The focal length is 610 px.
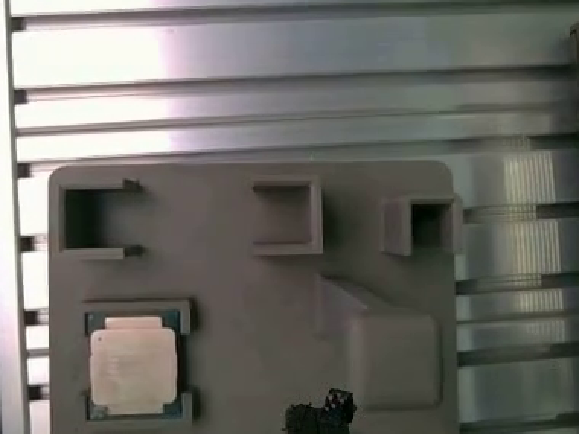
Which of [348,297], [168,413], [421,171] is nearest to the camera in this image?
[348,297]

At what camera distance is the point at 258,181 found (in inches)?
11.50

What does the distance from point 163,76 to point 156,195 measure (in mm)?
66

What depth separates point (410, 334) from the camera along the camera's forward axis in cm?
19.0

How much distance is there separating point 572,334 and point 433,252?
0.326ft

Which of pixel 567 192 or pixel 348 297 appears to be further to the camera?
pixel 567 192

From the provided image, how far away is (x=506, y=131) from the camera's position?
0.344 meters

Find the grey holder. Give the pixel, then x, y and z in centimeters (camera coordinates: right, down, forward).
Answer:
[250, 277], at (-2.1, 3.2, 32.5)

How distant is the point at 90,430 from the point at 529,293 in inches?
9.86

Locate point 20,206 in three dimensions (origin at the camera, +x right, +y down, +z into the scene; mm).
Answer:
(-145, -6, 322)

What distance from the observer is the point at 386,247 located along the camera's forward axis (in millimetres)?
325

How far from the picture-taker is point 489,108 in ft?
1.125

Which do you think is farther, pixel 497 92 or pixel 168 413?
pixel 497 92

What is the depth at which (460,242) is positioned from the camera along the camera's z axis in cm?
29.5

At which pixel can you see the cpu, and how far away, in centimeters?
(131, 366), 30.5 centimeters

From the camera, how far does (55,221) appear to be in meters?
0.278

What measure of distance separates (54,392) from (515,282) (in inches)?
10.21

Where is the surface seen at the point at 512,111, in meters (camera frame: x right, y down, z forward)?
(0.127, -0.060, 0.344)

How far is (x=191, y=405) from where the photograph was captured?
31.0 cm
